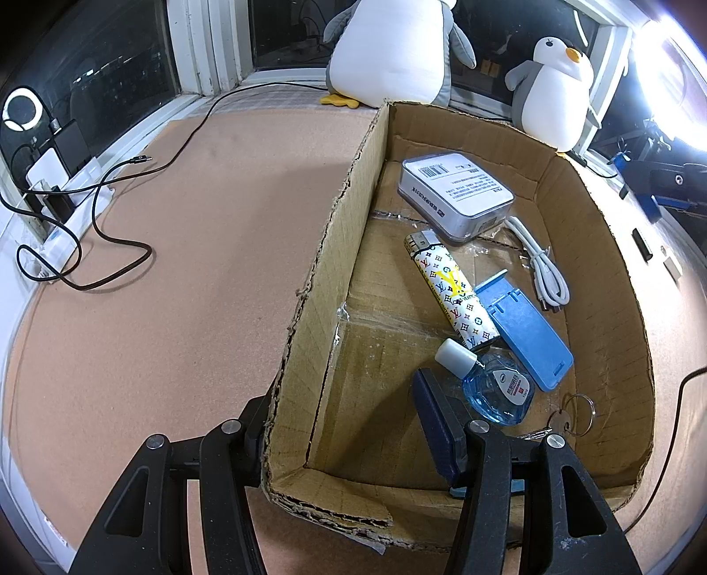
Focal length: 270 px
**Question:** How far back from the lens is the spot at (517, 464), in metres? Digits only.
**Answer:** 0.061

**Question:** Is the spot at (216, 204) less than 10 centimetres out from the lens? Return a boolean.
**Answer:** false

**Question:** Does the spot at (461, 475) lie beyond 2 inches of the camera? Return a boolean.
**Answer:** true

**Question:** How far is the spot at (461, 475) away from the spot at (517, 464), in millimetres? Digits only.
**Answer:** 18

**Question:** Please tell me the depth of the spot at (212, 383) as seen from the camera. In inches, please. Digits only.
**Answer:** 4.9

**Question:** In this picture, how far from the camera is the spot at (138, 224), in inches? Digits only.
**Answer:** 7.2

